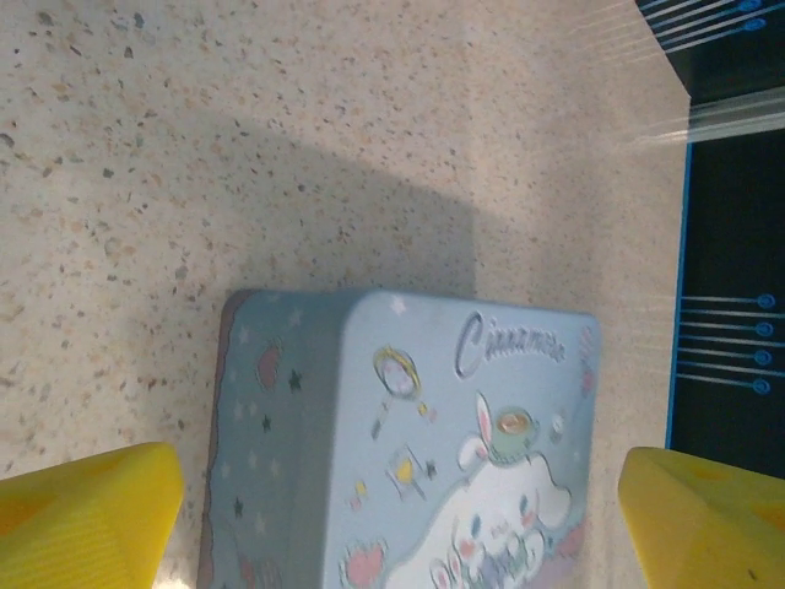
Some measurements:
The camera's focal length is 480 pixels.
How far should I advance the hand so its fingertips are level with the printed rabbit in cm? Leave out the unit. 5.0
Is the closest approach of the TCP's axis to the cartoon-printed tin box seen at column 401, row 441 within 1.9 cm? no
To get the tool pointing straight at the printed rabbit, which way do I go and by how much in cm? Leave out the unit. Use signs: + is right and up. [3.2, -9.3]
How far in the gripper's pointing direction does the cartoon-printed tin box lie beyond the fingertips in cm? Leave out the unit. 4.0
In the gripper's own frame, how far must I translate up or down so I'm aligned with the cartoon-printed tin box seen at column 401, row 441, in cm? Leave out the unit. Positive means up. -3.2
